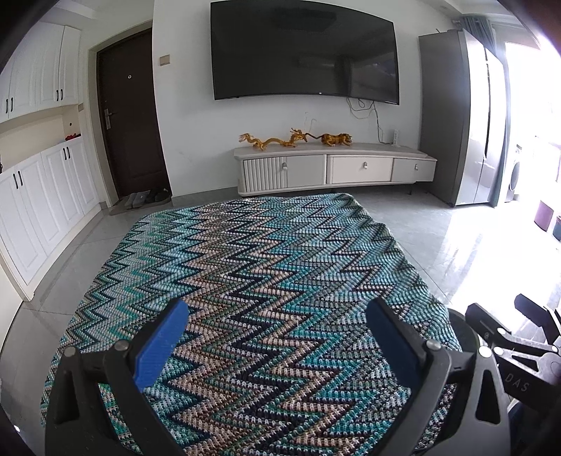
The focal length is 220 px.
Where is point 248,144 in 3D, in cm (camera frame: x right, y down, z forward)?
(-21.7, -68.0, 149.3)

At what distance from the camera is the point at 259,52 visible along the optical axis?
1.09 m

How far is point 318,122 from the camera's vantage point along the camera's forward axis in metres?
1.50

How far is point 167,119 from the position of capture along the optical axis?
129.2 centimetres

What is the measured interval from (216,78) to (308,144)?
84.3 cm

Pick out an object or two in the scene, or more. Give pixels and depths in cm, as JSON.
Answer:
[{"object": "wall TV", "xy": [305, 52], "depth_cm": 113.6}, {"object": "zigzag knitted cloth", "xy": [252, 280], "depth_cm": 29.9}, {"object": "TV cabinet", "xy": [333, 168], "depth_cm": 145.9}]

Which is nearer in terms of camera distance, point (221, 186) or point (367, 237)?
point (367, 237)

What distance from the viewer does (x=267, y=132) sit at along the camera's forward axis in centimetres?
148.2

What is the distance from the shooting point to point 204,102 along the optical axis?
1.27 metres

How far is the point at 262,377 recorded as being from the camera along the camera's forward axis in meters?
0.18

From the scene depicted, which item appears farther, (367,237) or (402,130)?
(402,130)

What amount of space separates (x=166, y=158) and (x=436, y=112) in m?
2.44

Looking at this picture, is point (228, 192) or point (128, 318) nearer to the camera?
point (128, 318)

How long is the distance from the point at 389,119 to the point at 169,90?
1.86 metres

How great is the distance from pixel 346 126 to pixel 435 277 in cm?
134.1

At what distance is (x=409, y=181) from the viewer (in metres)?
1.61

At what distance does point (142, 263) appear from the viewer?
0.34 metres

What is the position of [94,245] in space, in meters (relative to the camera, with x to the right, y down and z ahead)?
(-1.484, 0.078, 1.263)
